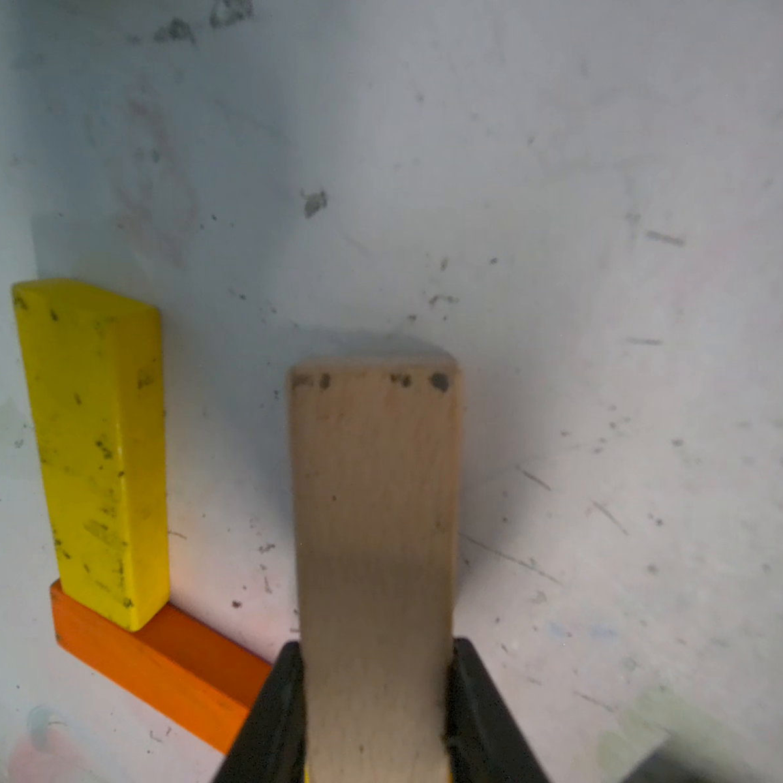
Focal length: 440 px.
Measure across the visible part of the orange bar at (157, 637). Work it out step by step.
True size ≈ 3.2 cm
Endpoints: (126, 690), (176, 608)
Size in pixels = √((176 − 126)² + (690 − 608)²) = 96 px
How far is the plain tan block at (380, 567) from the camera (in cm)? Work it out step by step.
True size ≈ 2.9 cm
Endpoints: (296, 567), (456, 567)
Size in pixels = 456 − 296 = 160 px
Depth = focal length × true size / size in pixels = 440 × 2.9 / 160 = 8.0 cm
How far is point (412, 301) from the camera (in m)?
0.083
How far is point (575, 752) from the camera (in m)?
0.106
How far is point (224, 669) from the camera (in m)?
0.128
